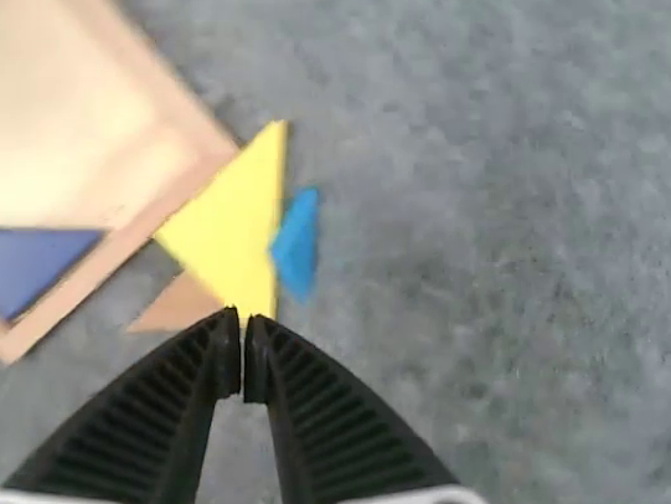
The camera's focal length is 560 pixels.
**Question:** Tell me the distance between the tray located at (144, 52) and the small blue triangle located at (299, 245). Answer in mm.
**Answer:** It's about 97 mm.

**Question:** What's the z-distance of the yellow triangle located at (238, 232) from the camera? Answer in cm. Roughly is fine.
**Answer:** It's roughly 23 cm from the lens.

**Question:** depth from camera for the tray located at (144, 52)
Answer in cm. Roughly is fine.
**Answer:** Looks like 22 cm.

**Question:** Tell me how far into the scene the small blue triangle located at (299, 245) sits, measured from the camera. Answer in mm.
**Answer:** I'd say 229 mm.

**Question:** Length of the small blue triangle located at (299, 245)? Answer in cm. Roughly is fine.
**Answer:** My estimate is 4 cm.

